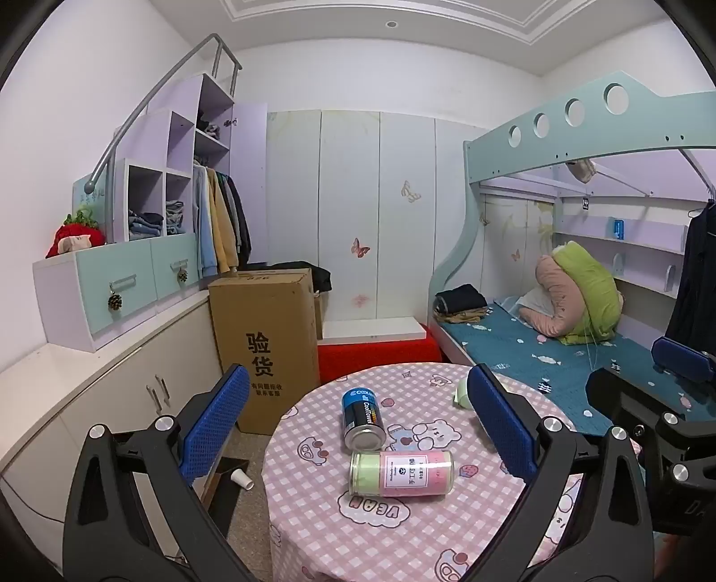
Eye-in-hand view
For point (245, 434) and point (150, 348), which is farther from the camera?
Point (245, 434)
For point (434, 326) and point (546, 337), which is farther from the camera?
Point (434, 326)
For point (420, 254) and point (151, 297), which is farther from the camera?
Point (420, 254)
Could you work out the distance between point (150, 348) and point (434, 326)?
About 1.67 m
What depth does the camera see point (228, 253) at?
About 1.30 m
